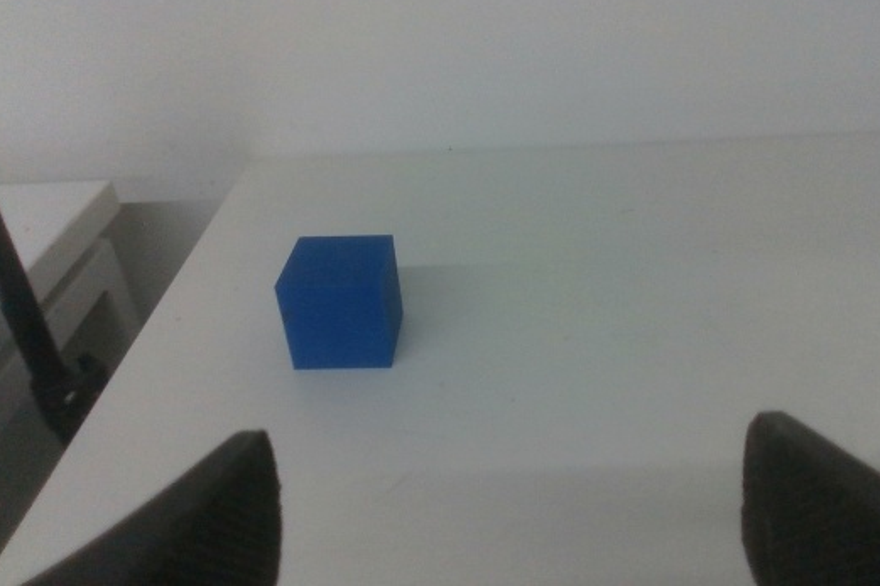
Should you shift left or right to be lined up with the blue cube?
left

How far does the hand need to go straight ahead to be even with the blue cube? Roughly is fine. Write numbers in words.
two hundred thirty-nine millimetres

